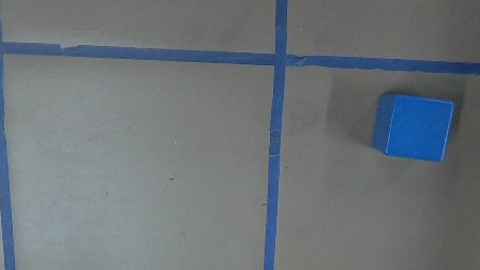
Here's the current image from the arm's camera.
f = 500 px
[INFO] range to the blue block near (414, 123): 40.4 centimetres.
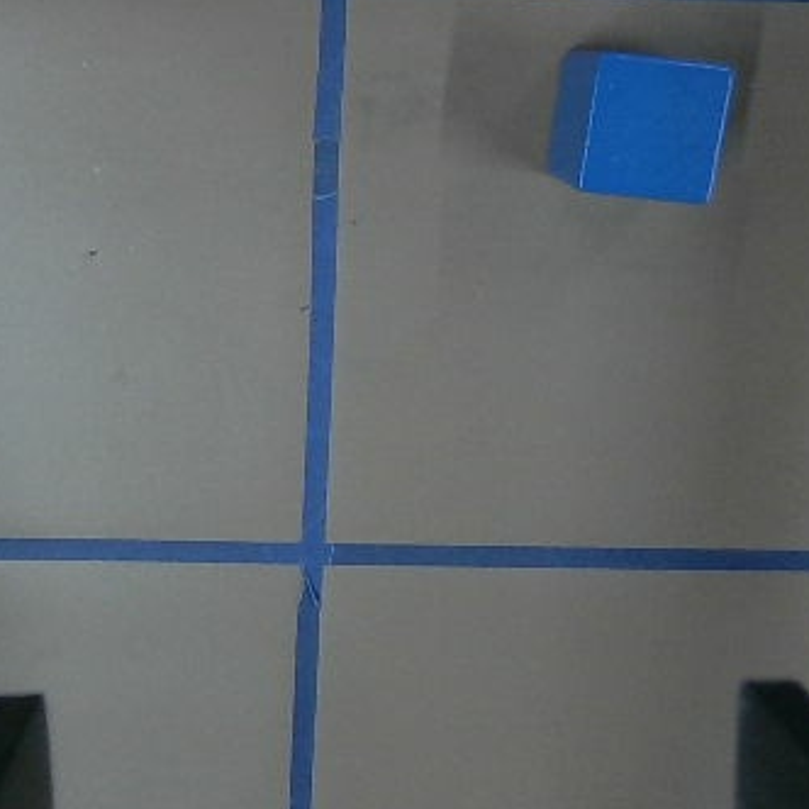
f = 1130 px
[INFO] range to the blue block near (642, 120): 40.1 centimetres.
